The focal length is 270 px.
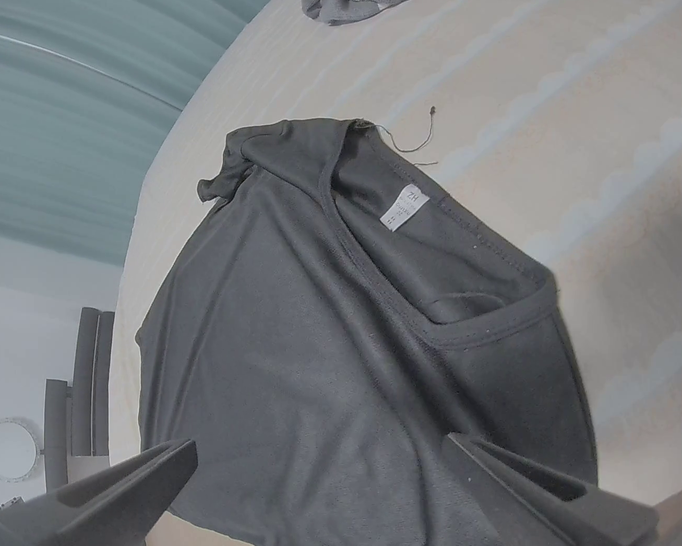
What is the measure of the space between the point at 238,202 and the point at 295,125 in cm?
11.1

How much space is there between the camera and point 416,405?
0.13 metres

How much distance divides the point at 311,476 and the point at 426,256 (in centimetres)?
16.3

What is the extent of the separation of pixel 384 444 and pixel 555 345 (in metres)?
0.10

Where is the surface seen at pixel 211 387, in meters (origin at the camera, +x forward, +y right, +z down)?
(0.251, -0.138, 0.121)

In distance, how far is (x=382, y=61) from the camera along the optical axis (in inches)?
9.09

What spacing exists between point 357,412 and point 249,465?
0.13 metres

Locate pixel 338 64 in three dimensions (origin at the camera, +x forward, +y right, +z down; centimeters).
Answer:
(27.7, 0.2, -24.2)

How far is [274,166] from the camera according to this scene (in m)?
0.24

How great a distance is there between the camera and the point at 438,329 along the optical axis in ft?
0.44

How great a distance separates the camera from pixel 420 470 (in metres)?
0.12

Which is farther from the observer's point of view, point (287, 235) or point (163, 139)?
point (163, 139)

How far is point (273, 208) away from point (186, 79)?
1.54 m

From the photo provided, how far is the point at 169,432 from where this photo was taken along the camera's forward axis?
0.944 ft

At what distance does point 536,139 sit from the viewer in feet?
0.43

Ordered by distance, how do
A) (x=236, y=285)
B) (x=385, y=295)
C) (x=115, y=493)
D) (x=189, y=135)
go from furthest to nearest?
1. (x=189, y=135)
2. (x=236, y=285)
3. (x=385, y=295)
4. (x=115, y=493)

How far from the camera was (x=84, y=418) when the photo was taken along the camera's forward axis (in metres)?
1.25

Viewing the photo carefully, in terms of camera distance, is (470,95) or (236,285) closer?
(470,95)

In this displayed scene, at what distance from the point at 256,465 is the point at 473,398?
183 millimetres

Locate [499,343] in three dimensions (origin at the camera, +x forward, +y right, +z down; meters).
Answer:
(0.115, 0.075, 0.031)

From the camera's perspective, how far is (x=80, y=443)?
113.9 centimetres

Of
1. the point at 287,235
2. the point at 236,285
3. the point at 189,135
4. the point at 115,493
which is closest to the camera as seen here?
the point at 115,493
